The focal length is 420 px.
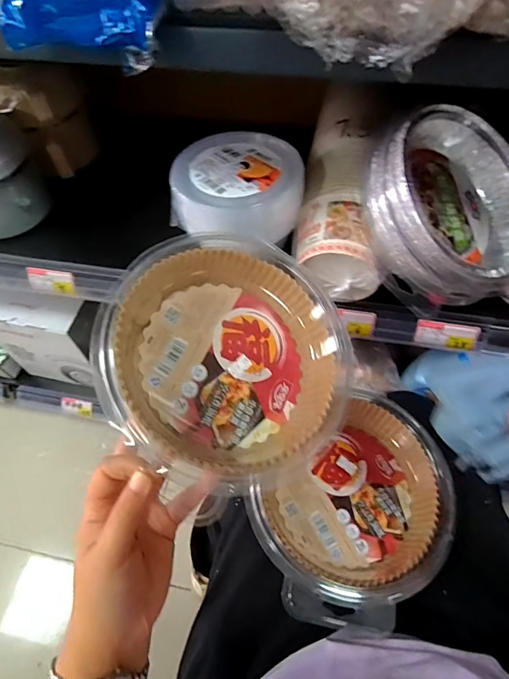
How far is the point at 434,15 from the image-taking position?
0.852 feet

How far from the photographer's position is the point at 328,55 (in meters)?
0.301

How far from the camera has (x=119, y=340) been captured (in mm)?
310

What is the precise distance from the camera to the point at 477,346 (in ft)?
1.674

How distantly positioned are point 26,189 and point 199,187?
1.034 ft

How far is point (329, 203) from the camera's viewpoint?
1.550ft

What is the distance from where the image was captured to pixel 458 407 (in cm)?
29.6

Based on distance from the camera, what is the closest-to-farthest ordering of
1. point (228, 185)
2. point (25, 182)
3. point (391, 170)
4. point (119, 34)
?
point (119, 34) → point (391, 170) → point (228, 185) → point (25, 182)

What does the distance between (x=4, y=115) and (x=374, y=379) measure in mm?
658

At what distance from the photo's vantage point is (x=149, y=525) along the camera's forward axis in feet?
1.057

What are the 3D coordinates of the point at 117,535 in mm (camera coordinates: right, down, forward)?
(-92, 131, 279)

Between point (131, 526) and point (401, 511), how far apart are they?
1.010ft

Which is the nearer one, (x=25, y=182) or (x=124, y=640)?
(x=124, y=640)

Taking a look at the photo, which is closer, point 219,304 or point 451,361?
point 219,304

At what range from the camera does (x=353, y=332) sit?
1.784ft

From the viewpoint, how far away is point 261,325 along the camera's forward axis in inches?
15.84

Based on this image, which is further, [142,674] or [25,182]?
[25,182]

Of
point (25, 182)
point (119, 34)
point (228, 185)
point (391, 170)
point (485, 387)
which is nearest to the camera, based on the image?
point (485, 387)

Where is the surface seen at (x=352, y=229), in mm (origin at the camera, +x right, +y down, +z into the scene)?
(108, -120, 456)

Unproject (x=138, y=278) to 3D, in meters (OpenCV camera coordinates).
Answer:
(-0.092, -0.048, 0.329)

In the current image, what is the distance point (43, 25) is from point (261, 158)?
234 millimetres

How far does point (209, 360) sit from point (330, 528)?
225 millimetres

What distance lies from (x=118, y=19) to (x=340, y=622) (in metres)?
0.518
